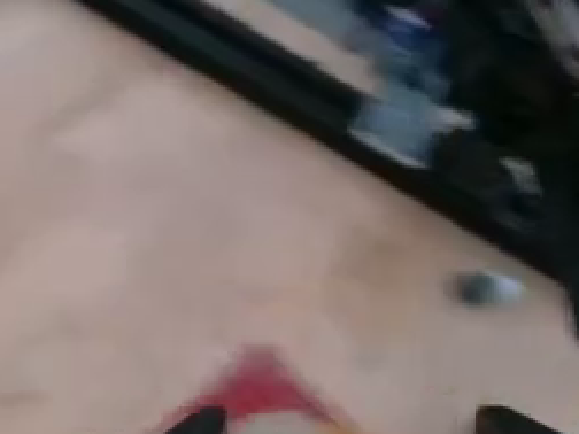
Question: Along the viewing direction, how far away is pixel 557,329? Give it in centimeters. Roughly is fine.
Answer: 50cm

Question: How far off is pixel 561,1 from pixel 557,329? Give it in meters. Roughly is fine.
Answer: 0.32m

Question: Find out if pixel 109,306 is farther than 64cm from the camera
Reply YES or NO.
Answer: NO

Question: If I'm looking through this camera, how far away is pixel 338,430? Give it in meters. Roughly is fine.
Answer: 0.34m

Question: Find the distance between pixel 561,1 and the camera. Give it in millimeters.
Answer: 229mm

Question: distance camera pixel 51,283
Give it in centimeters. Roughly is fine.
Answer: 34cm

